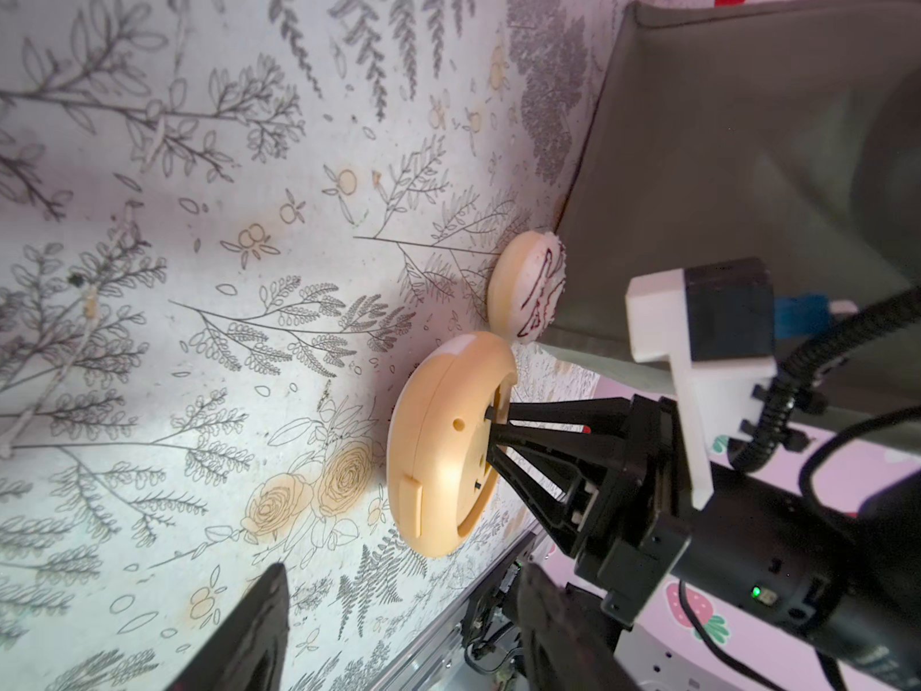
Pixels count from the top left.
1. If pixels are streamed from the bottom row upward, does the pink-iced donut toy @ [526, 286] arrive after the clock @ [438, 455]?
yes
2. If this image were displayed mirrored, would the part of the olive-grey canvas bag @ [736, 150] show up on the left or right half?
left
